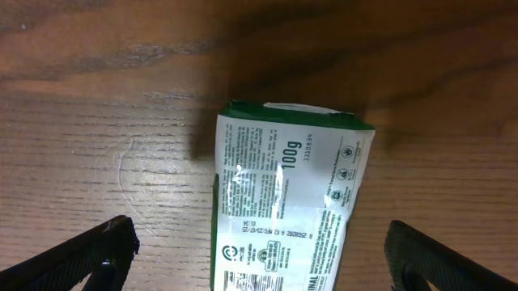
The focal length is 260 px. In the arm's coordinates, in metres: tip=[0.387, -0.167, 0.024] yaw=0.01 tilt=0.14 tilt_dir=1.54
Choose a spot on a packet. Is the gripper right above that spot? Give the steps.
Packet: pixel (294, 146)
Going straight down, the gripper lands at: (256, 227)
Error right in the picture ≈ 0.012 m
Error up in the picture ≈ 0.034 m
Picture right, in the arm's axes = (cos(yaw), sin(yaw)) = (cos(0.01), sin(0.01)) = (1.000, 0.010)
Picture up, in the arm's axes = (-sin(yaw), cos(yaw)) = (-0.010, 1.000)
Move = error right · picture right + error up · picture up = 0.012 · (1.000, 0.010) + 0.034 · (-0.010, 1.000) = (0.012, 0.034) m
Target = tip + move = (0.387, -0.167) + (0.012, 0.034) = (0.399, -0.133) m
Distance to move = √(0.012² + 0.034²) = 0.036 m
Lined up (within 0.02 m)? 0.036 ≥ 0.02, so no
